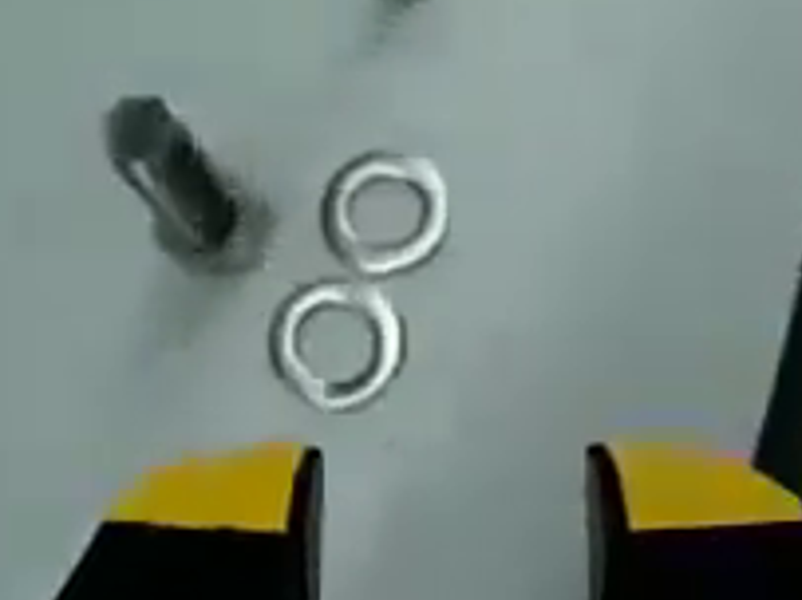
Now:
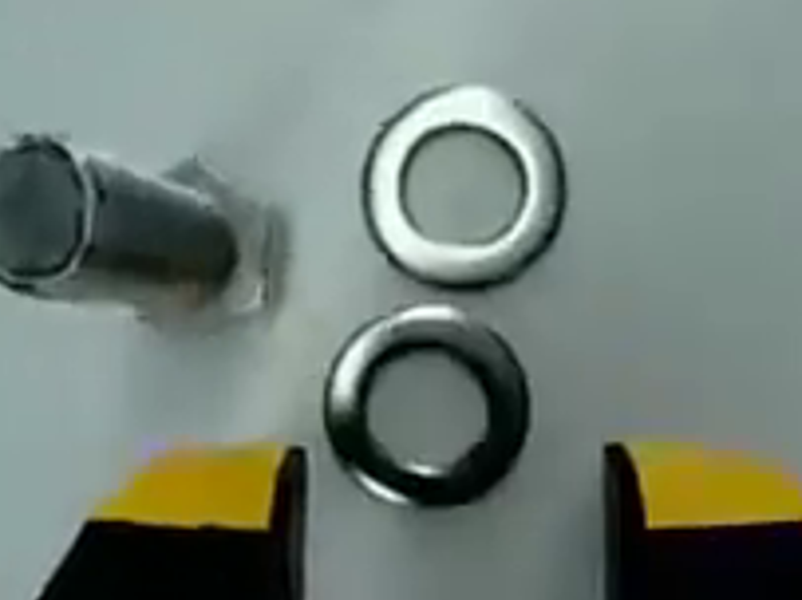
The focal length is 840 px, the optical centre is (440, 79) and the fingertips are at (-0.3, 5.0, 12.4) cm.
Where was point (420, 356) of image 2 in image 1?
[339, 310]
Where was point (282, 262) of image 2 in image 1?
[262, 234]
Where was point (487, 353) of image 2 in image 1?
[383, 315]
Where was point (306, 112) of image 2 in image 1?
[292, 147]
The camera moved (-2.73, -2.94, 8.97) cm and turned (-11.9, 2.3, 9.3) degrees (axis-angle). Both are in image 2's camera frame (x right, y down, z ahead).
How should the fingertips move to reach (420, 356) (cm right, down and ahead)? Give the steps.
In image 1: (339, 310)
Lens distortion: small
Corrected for the turn = (339, 310) rotated by (11.9, -2.3, -9.3) degrees = (333, 147)
Parallax in y = 147 − 356 = -209 px
Pixels from centre = 147 − 79 = 68 px
Depth = (focal length × move down − pixels from centre × move ahead) ÷ parallax = (840 × (-2.94) − 68 × 8.97) ÷ (-209) = (-2469.6 − 609.96) ÷ (-209) = -3079.56 ÷ (-209) = 14.7 cm
Right of the camera ≈ -0.4 cm
Down from the camera ≈ 5.0 cm
Offset = (right, down, depth) − fingertips = (-0.4, 5.0, 14.7) − (-0.3, 5.0, 12.4) = (-0.1, 0.0, 2.3) cm
Between the fingers? no
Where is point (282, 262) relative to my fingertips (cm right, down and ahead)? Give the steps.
In image 1: (262, 234)
Lens distortion: small
Corrected for the turn = (262, 234) rotated by (11.9, -2.3, -9.3) degrees = (244, 88)
Parallax in y = 88 − 262 = -174 px
Pixels from centre = 88 − 79 = 9 px
Depth = (focal length × move down − pixels from centre × move ahead) ÷ parallax = (840 × (-2.94) − 9 × 8.97) ÷ (-174) = (-2469.6 − 80.73) ÷ (-174) = -2550.33 ÷ (-174) = 14.7 cm
Right of the camera ≈ -2.9 cm
Down from the camera ≈ 3.3 cm
Offset = (right, down, depth) − fingertips = (-2.9, 3.3, 14.7) − (-0.3, 5.0, 12.4) = (-2.6, -1.7, 2.3) cm
Between the fingers? no
